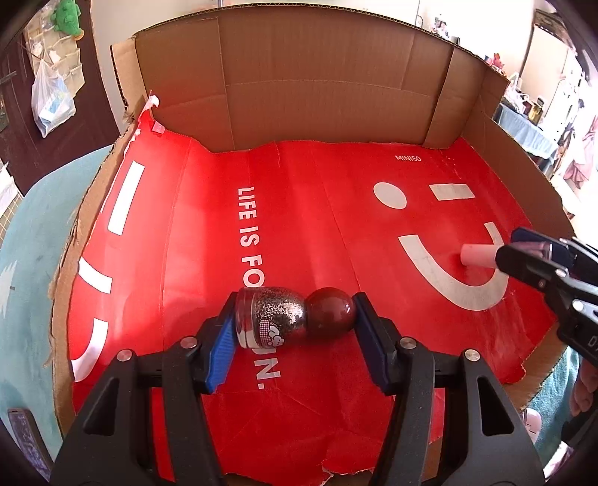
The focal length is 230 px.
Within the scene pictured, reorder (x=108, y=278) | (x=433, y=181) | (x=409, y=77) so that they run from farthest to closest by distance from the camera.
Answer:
1. (x=433, y=181)
2. (x=409, y=77)
3. (x=108, y=278)

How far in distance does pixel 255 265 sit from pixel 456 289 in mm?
142

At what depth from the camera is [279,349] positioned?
0.367ft

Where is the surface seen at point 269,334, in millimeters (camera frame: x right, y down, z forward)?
(-12, 41, 93)

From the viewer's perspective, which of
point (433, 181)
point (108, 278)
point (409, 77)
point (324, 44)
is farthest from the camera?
point (433, 181)

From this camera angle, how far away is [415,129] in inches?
8.38

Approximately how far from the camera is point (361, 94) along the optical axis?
0.18 m

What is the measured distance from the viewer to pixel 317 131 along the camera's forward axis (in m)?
0.21

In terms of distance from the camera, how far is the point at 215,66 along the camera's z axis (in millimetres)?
134

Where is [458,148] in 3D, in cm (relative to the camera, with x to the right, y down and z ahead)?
(20.9, -11.7, 22.9)

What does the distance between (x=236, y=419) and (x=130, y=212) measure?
132mm

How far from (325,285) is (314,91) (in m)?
0.16

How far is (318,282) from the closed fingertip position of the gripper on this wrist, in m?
0.02

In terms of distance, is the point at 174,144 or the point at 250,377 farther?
the point at 174,144

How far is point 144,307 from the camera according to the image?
3.85 inches

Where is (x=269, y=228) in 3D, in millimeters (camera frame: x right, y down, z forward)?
(-19, -7, 155)

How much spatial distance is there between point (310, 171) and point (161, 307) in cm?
14.9

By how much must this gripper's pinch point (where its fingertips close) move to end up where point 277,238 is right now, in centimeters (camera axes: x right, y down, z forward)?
(-1.2, -3.5, 2.0)

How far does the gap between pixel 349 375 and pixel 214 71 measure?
225 millimetres

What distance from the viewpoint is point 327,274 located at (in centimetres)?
13.6

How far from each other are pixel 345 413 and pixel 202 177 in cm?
18.9

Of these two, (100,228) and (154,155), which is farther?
(154,155)

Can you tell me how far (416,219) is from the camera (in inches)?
6.69

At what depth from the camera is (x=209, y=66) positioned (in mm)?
132

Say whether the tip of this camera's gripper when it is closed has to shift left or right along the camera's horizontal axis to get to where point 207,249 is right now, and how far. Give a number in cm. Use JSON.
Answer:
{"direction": "left", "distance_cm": 5.7}

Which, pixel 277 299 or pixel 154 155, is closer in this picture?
pixel 277 299

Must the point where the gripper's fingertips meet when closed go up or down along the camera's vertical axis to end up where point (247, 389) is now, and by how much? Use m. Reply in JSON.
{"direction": "down", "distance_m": 0.042}
